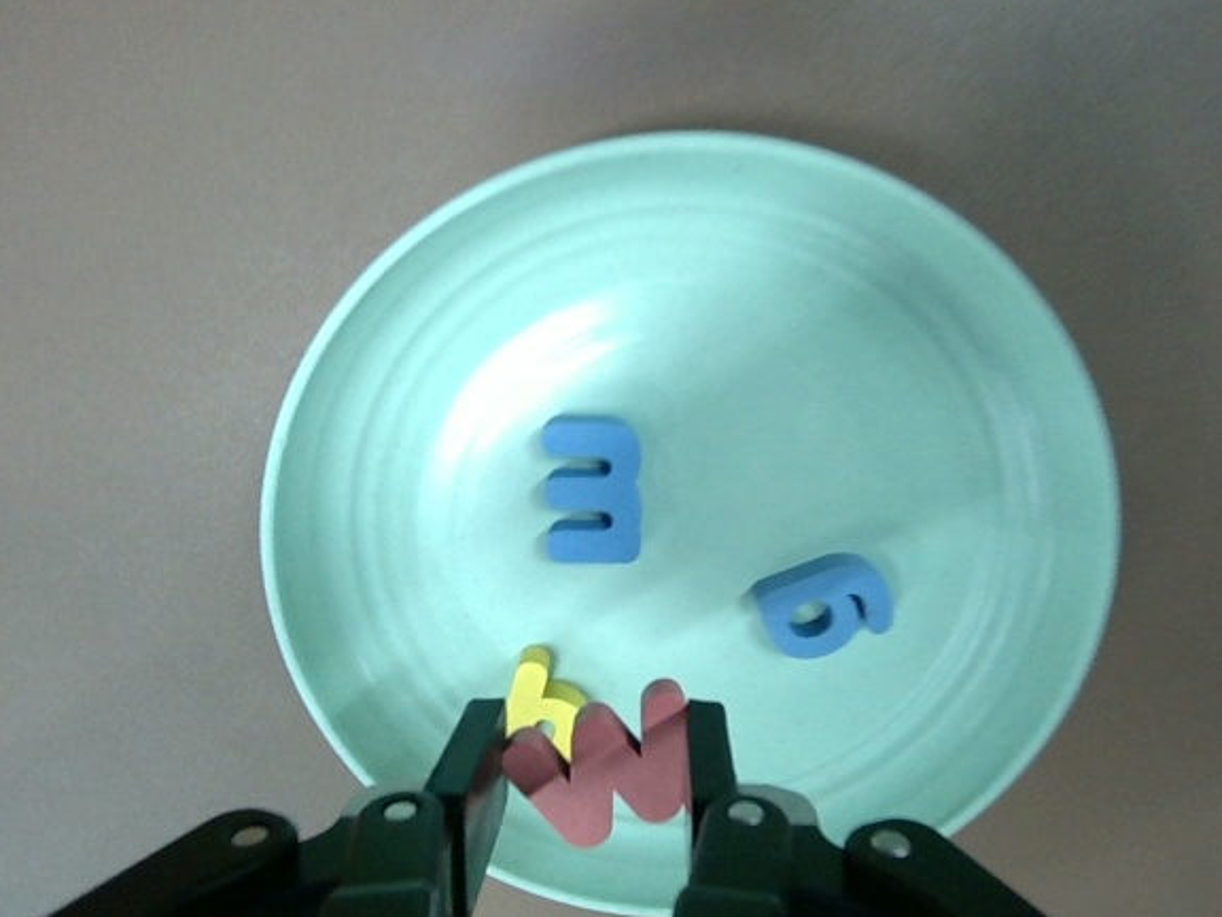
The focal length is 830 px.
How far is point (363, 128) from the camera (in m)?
0.190
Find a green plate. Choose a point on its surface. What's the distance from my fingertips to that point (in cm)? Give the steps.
Where the fingertips would meet: pixel (593, 772), depth ~ 16.4 cm
Green plate: pixel (834, 368), depth ~ 19.7 cm
Ahead = object depth - fingertip depth = 19.7 - 16.4 = 3.3 cm
Right of the fingertips ~ 5.6 cm
Down from the fingertips ~ -8.4 cm
Straight-line distance = sqrt(ahead**2 + right**2 + down**2) = sqrt(3.3**2 + 5.6**2 + (-8.4)**2) = 10.6 cm
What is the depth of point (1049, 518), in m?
0.196
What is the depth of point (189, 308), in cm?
20.3
